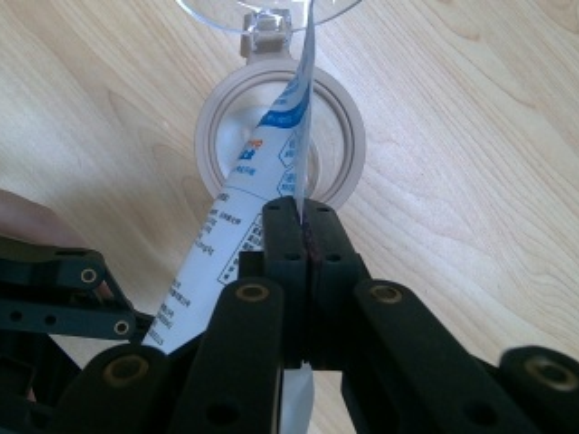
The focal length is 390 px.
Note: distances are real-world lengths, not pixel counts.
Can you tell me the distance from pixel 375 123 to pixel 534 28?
5.41 inches

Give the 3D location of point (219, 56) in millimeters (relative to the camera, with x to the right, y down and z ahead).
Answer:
(-48, -109, 264)

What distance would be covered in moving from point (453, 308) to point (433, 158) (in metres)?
0.110

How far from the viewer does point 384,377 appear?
0.062 meters

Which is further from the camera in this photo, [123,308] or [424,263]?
[424,263]

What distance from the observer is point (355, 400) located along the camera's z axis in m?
0.075

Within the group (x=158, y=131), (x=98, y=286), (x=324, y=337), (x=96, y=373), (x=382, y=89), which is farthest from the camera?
(x=382, y=89)

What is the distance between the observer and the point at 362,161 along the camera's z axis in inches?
7.36

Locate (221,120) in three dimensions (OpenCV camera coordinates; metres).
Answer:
(-0.031, -0.044, 0.177)

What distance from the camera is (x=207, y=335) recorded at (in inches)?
2.40

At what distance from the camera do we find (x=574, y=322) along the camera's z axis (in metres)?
0.309

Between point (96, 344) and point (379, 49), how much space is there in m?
0.282

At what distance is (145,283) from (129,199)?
2.27 inches

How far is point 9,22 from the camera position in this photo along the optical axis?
243 millimetres

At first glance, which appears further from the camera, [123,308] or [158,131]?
[158,131]

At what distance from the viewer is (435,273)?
291mm

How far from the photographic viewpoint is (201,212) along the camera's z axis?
26.5 centimetres

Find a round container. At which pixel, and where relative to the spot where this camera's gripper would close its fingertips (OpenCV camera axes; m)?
(332, 141), offset (0.019, -0.042, 0.075)
